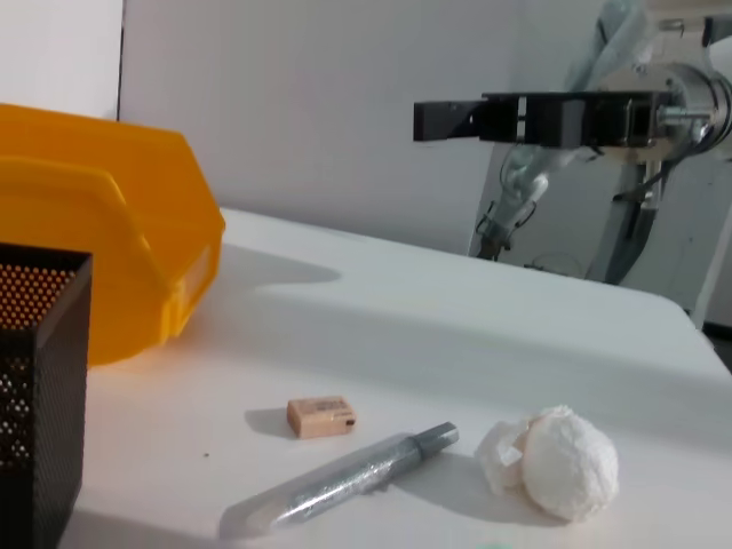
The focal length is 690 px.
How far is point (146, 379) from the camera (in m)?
0.398
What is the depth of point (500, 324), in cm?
56.5
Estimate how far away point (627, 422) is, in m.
0.442
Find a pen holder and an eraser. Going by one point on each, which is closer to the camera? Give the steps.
Pen holder: pixel (44, 283), depth: about 27.2 cm
Eraser: pixel (326, 416), depth: about 36.7 cm
Depths: 27.2 < 36.7
Closer to the camera: pen holder
